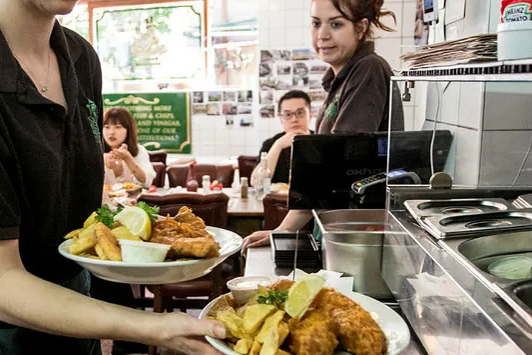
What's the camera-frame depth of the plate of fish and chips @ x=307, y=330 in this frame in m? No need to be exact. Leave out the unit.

1.1

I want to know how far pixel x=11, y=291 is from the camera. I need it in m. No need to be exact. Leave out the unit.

1.2

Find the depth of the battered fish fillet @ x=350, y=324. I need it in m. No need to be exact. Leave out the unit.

1.1

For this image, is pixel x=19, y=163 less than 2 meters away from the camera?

yes

